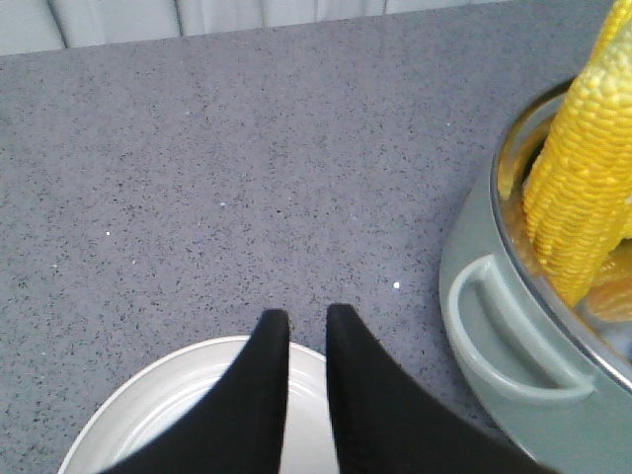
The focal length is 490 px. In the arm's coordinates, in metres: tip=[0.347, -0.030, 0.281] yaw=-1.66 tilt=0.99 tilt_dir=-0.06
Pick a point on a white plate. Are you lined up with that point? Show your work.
White plate: at (165, 389)
Going straight down, the gripper lands at: (309, 472)
Offset right in the picture: about -0.089 m
Offset up in the picture: about 0.043 m
Picture right, in the arm's axes = (cos(yaw), sin(yaw)) = (cos(-1.66), sin(-1.66)) = (-0.089, -0.996)
Picture up, in the arm's axes = (-sin(yaw), cos(yaw)) = (0.996, -0.089)
Move = offset right * picture right + offset up * picture up = -0.089 * (-0.089, -0.996) + 0.043 * (0.996, -0.089) = (0.051, 0.085) m
Target = tip + move = (0.347, -0.030) + (0.051, 0.085) = (0.398, 0.055) m
Distance to move = sqrt(0.051^2 + 0.085^2) = 0.099 m
Lined up (within 0.02 m)? 0.099 >= 0.02, so no
